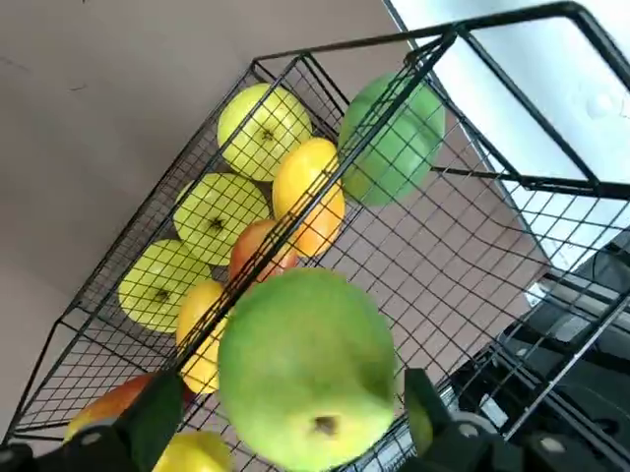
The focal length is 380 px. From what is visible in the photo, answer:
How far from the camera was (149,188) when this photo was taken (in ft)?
1.642

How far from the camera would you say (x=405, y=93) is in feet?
0.477

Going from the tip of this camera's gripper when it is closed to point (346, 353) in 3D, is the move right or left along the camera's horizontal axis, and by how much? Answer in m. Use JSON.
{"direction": "right", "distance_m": 0.020}

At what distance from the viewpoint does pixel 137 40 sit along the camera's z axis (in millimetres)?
463

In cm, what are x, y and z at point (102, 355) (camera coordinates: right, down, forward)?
(-30.0, 16.6, 53.1)

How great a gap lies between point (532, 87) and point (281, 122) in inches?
15.81

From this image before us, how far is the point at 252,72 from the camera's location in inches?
19.33

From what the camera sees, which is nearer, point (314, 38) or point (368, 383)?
point (368, 383)

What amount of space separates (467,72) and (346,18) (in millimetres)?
188

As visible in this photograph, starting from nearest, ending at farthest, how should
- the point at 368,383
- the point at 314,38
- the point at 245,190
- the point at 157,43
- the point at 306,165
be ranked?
the point at 368,383 < the point at 306,165 < the point at 245,190 < the point at 157,43 < the point at 314,38

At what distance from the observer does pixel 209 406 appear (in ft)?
1.850

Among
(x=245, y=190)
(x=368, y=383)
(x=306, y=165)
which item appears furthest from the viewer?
(x=245, y=190)

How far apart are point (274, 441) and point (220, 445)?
125 mm

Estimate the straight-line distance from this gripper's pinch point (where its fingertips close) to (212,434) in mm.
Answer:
132

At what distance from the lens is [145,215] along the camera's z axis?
1.654 feet

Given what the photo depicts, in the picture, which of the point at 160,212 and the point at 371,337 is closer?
the point at 371,337

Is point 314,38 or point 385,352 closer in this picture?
point 385,352

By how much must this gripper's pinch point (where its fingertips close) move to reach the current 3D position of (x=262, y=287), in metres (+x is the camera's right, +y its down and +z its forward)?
(-0.015, -0.033, 0.013)

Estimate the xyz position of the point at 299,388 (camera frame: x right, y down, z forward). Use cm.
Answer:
(-0.6, 5.5, 13.8)

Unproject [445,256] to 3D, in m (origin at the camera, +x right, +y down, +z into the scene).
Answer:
(0.203, 0.029, 0.598)

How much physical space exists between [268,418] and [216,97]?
0.446 m

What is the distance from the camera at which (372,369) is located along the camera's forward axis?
148mm

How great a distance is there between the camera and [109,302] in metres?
0.516

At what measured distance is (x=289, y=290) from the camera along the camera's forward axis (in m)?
0.158

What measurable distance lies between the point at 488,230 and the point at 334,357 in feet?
1.746

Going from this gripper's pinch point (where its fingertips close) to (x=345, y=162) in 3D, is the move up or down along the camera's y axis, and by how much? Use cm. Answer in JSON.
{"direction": "up", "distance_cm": 8.4}

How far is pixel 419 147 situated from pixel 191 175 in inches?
13.28
